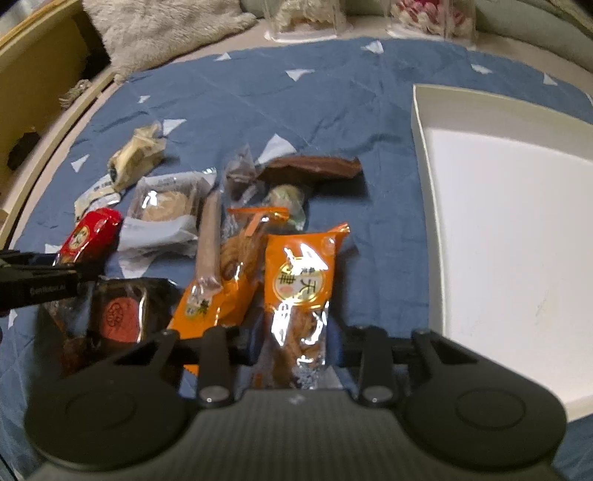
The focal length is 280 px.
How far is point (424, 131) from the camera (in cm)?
23.7
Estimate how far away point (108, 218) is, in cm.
22.4
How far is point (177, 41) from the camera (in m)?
0.43
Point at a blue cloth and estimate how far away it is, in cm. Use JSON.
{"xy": [348, 109], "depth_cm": 26.7}
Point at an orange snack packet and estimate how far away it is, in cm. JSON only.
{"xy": [299, 262], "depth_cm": 14.6}
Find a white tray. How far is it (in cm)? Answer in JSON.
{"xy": [505, 167], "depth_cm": 20.1}
